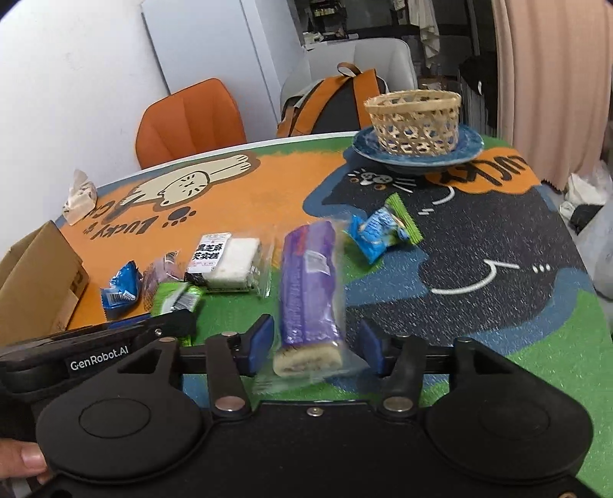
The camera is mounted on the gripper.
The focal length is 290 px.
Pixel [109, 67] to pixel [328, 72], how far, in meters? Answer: 0.88 meters
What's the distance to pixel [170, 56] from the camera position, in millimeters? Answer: 912 millimeters
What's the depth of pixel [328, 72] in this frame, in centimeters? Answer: 77 centimeters
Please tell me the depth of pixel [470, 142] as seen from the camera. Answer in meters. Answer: 0.28 meters
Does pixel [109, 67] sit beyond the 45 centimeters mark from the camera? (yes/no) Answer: yes
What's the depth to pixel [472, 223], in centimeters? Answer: 22 centimeters
